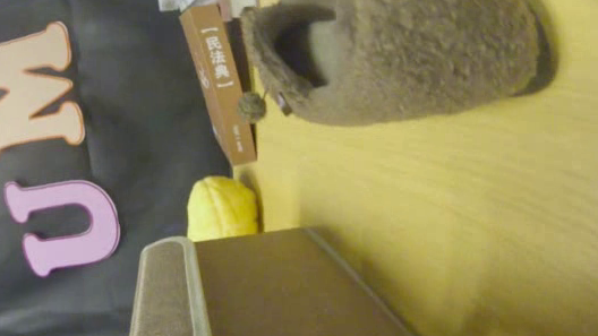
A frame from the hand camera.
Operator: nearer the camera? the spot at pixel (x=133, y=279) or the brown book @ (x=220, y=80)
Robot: The brown book @ (x=220, y=80), it seems.
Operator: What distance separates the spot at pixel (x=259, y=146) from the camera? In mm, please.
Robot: Around 557 mm.
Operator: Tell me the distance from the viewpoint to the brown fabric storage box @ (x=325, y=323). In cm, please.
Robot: 19.0 cm or so.
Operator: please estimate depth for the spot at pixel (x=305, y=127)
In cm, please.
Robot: Close to 37.6 cm.
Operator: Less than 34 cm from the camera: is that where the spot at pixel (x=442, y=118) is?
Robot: yep
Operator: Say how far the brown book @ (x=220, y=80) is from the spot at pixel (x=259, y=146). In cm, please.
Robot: Somewhere around 12.5 cm.
